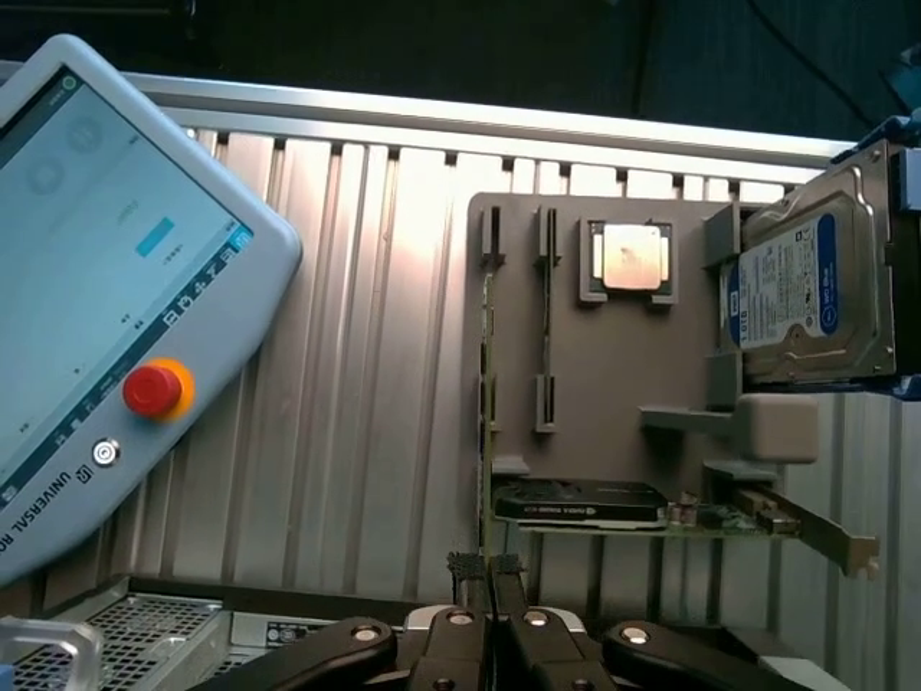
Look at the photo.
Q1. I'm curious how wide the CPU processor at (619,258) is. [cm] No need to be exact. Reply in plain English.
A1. To fit around the CPU processor at (619,258), the fingers should spread 6 centimetres.

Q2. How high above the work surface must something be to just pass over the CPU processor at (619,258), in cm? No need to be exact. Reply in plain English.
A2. The top of the CPU processor at (619,258) is 2 centimetres above the work surface.

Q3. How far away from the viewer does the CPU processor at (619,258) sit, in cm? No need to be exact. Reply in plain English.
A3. The camera is separated from the CPU processor at (619,258) by 37 centimetres.

